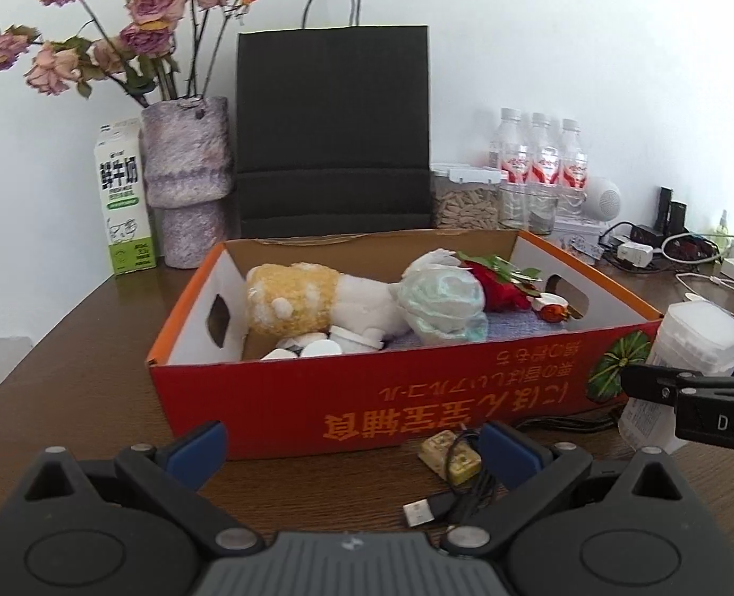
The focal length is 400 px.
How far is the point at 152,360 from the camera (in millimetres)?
178

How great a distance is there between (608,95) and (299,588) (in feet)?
2.762

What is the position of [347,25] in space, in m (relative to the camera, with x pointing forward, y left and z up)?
(0.514, 0.027, 0.430)

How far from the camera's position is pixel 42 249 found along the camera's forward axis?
0.584 metres

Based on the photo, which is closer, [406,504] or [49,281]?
[406,504]

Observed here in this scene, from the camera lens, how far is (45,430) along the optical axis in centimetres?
21.4

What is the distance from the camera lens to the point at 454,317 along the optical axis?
26.1 centimetres

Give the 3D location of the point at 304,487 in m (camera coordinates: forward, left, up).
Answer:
(0.195, 0.034, -0.102)

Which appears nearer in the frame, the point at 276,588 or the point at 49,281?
the point at 276,588

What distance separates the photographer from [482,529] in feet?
0.192

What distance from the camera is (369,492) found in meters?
0.193

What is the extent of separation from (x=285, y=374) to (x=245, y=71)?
44.0 cm

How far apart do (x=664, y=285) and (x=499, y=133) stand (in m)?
0.355

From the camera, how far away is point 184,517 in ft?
0.193

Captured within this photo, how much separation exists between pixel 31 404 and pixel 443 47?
2.337ft

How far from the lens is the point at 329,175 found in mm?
505

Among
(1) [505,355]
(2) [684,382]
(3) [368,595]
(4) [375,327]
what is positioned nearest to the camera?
(3) [368,595]
